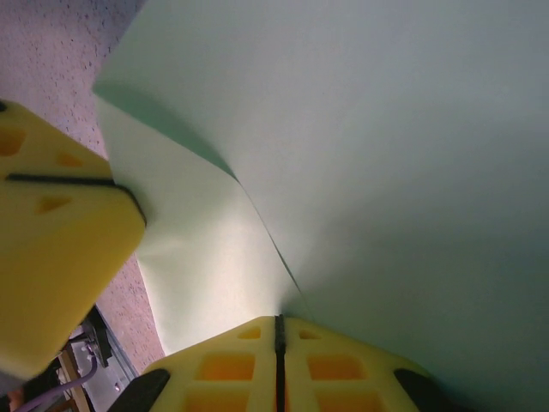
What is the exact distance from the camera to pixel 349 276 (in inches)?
2.77

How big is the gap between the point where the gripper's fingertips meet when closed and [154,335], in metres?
0.14

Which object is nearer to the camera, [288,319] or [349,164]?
[349,164]

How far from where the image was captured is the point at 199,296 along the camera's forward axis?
116 millimetres

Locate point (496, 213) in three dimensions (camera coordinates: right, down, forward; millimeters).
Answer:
(32, 1, 48)

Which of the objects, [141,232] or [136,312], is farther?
[136,312]

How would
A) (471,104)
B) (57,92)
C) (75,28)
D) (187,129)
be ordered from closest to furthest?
(471,104), (187,129), (75,28), (57,92)

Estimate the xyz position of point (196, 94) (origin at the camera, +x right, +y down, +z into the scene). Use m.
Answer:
(-0.021, -0.031, 0.090)

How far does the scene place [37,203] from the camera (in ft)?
0.20

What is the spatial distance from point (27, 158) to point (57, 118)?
0.713ft

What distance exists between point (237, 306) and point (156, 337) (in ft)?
0.41

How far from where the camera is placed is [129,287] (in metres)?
0.22

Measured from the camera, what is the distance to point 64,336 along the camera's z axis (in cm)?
7.0

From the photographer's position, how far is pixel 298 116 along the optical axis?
6.8 centimetres

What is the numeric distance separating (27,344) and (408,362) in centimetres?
7.3

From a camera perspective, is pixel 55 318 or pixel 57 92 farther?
pixel 57 92

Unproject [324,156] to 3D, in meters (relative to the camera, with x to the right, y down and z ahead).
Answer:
(0.010, -0.010, 0.066)

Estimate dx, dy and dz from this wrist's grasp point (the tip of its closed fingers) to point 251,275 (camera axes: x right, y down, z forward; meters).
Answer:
(-0.008, -0.016, 0.002)

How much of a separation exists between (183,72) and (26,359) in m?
0.08

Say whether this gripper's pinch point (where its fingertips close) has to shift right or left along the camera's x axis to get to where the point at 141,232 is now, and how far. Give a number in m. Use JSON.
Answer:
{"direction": "left", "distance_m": 0.032}

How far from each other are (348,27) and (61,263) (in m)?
0.07

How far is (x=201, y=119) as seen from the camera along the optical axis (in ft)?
0.30

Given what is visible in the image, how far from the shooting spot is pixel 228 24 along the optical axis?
0.245ft

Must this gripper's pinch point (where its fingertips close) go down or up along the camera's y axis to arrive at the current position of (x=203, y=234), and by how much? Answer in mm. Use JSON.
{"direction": "up", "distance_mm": 27}

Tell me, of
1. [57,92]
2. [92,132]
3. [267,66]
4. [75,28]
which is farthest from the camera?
[57,92]

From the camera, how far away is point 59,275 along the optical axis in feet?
0.21

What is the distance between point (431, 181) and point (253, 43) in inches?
1.82
